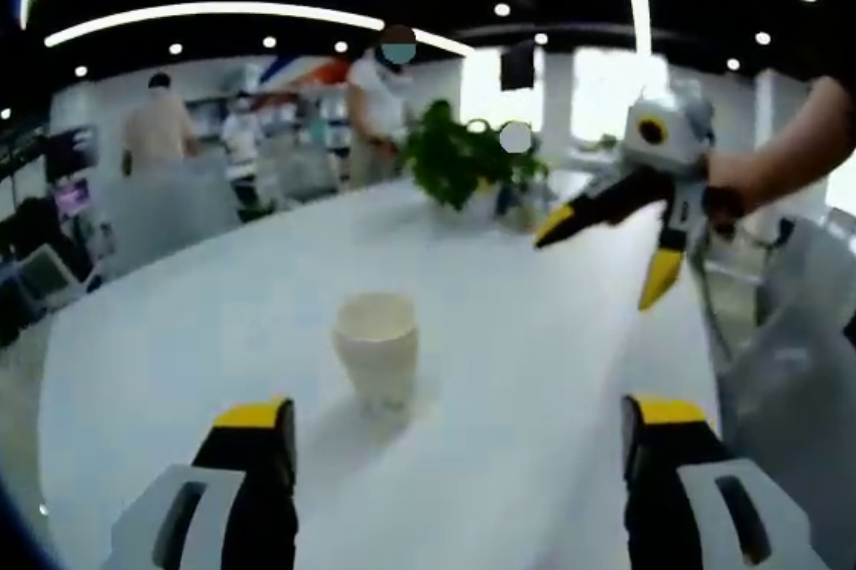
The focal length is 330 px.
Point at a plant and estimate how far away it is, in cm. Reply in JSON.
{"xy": [456, 158], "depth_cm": 70.0}
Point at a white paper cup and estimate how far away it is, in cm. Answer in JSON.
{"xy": [372, 349], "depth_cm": 23.7}
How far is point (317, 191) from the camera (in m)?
2.40
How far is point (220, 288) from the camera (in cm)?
52.2
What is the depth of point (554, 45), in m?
4.21
